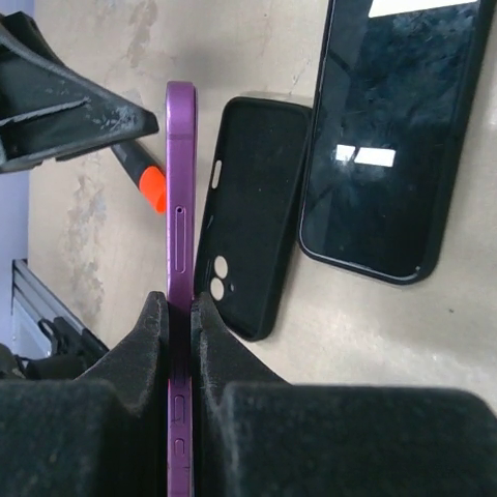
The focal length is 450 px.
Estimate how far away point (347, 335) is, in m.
0.249
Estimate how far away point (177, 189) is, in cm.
12.3
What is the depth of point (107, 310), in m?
0.486
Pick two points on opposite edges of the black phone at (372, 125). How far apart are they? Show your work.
True span ≈ 7.5 cm
Edges: (314, 112), (460, 145)
Span in pixels = √((460 − 314)² + (145 − 112)²) = 150 px
